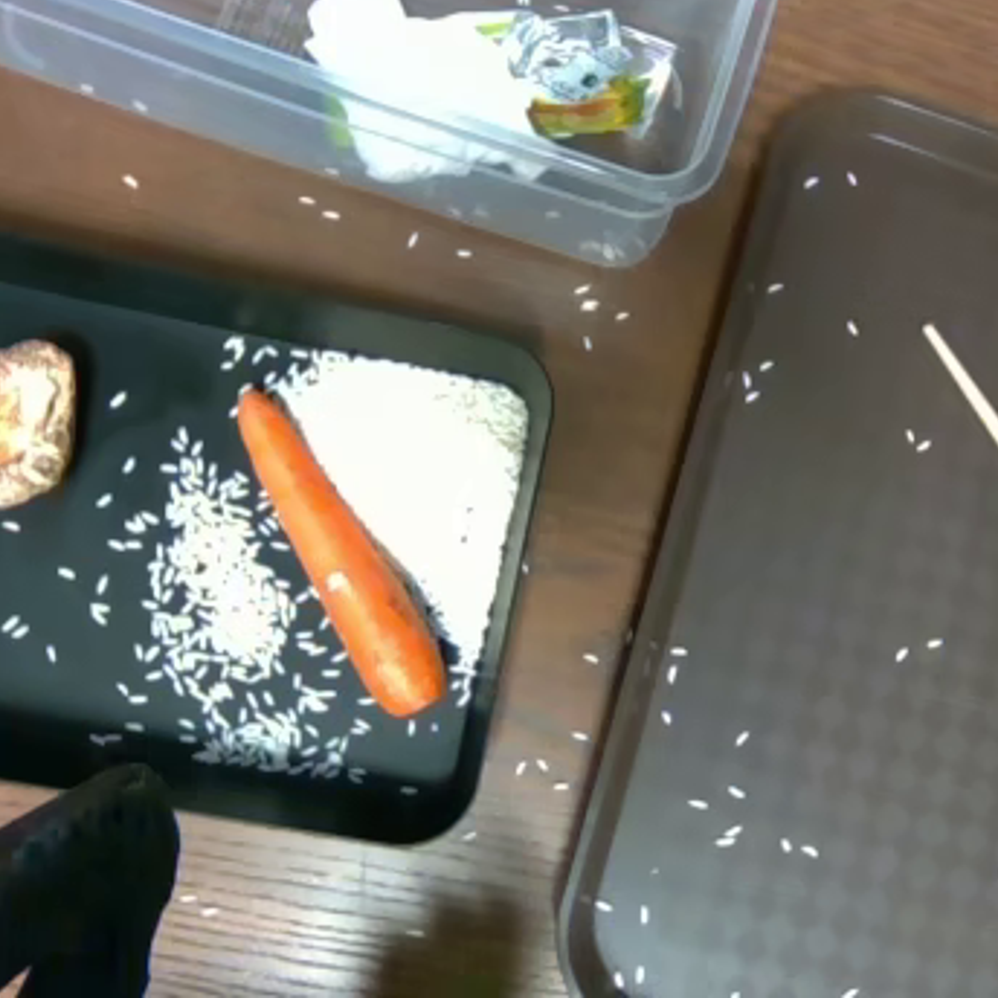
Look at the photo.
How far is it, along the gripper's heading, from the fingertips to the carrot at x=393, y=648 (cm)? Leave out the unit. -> 21.1
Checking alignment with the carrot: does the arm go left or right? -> left
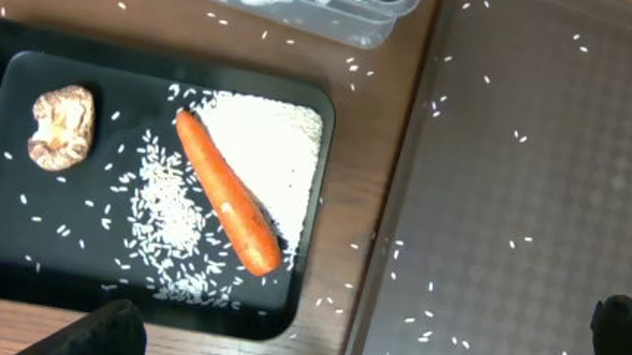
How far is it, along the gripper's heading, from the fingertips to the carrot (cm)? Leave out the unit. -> 21.9
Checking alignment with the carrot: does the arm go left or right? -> left
